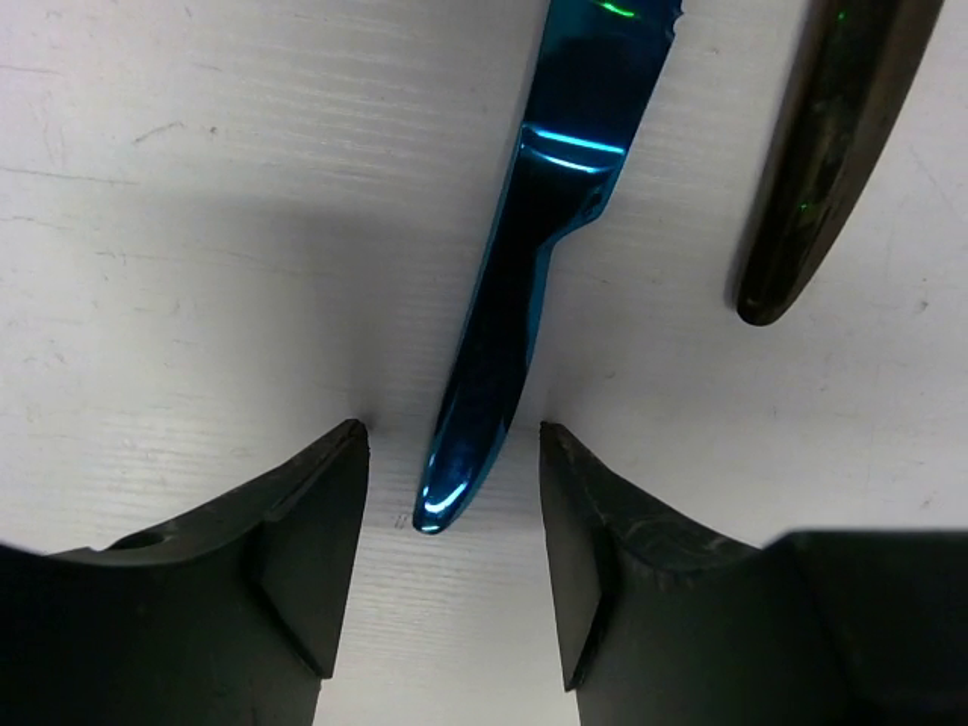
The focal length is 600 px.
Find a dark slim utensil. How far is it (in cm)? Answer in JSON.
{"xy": [862, 46], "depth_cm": 8.8}
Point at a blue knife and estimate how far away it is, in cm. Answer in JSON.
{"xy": [602, 52], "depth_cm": 9.2}
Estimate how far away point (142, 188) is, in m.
0.112
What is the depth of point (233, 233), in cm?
11.7
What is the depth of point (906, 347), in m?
0.126
